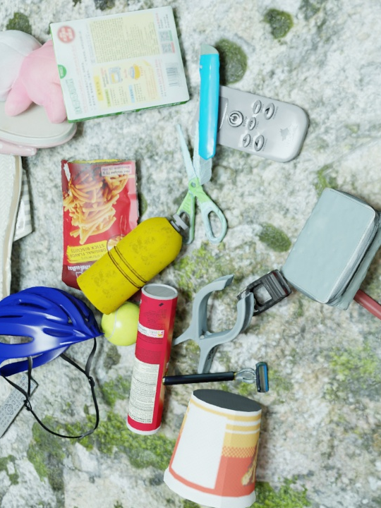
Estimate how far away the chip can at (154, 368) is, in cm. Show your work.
Edge pixels: (159, 283), (142, 434)
Actual span parallel to the image plane ≈ 21.5 cm
Apparent span = sqrt((159 - 142)^2 + (434 - 283)^2) = 152 px
Focal length ≈ 650 px
Depth = focal length * actual span / apparent span = 650 * 21.5 / 152 = 91.9 cm
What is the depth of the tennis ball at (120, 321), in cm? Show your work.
Edge pixels: (126, 302), (126, 346)
Actual span parallel to the image plane ≈ 6.4 cm
Apparent span = 346 - 302 = 44 px
Depth = focal length * actual span / apparent span = 650 * 6.4 / 44 = 94.5 cm
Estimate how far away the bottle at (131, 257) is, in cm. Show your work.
Edge pixels: (87, 299), (183, 218)
Actual span parallel to the image plane ≈ 17.4 cm
Apparent span = sqrt((183 - 87)^2 + (299 - 218)^2) = 126 px
Depth = focal length * actual span / apparent span = 650 * 17.4 / 126 = 89.8 cm
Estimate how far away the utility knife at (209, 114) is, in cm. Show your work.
Edge pixels: (210, 46), (203, 183)
Actual span parallel to the image plane ≈ 18.2 cm
Apparent span = sqrt((210 - 203)^2 + (183 - 46)^2) = 137 px
Depth = focal length * actual span / apparent span = 650 * 18.2 / 137 = 86.4 cm
